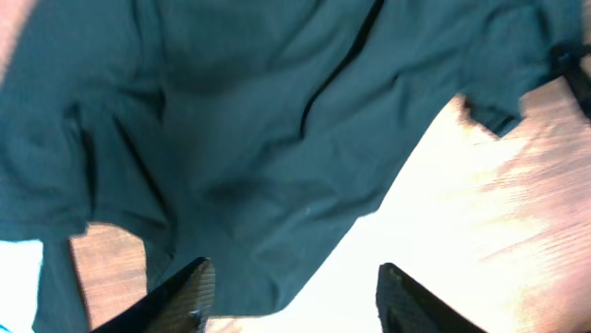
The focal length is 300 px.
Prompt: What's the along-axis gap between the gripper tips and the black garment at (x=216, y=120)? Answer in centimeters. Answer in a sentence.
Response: The fingertips would come level with the black garment at (x=216, y=120) after a forward move of 18.9 centimeters.

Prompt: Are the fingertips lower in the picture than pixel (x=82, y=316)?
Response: No.

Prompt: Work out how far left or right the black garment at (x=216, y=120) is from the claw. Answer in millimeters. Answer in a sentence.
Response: I need to move sideways to line up with the black garment at (x=216, y=120), and the move is 72 millimeters to the left.

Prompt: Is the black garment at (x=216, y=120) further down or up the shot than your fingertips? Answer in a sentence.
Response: In the shot, the black garment at (x=216, y=120) appears further up.

